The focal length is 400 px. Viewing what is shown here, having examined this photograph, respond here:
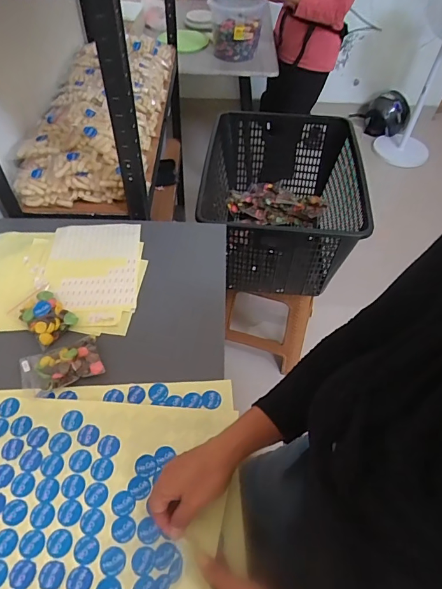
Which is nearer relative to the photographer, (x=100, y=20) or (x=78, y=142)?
(x=100, y=20)

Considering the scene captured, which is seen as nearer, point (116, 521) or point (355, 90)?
point (116, 521)

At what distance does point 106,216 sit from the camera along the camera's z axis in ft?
2.71

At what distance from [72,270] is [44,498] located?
14.11 inches

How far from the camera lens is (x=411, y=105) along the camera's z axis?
217.4cm

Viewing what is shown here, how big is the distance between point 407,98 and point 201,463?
2355 mm

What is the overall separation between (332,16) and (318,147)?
22.73 inches

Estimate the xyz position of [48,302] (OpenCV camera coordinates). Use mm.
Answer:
(-271, 13, 636)

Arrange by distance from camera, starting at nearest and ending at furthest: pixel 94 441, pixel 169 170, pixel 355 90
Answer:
pixel 94 441
pixel 169 170
pixel 355 90

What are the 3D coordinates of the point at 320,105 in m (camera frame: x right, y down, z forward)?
(0.535, -1.024, 2.184)

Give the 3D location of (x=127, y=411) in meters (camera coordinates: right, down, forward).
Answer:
(-0.128, 0.161, 0.555)

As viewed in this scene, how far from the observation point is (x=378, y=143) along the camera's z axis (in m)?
2.23

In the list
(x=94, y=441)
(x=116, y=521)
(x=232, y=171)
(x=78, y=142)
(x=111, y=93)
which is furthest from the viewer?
(x=232, y=171)

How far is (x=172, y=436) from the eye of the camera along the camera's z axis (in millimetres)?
542

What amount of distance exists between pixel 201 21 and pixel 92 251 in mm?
1241

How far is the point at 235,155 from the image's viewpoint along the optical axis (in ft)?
4.17

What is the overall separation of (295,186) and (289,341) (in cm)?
51.3

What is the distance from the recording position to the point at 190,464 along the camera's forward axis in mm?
444

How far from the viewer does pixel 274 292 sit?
3.749 ft

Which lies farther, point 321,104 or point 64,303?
point 321,104

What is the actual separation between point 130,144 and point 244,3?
3.135 ft

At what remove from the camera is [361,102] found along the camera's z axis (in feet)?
7.91

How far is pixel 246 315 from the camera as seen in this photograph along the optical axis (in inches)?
67.00
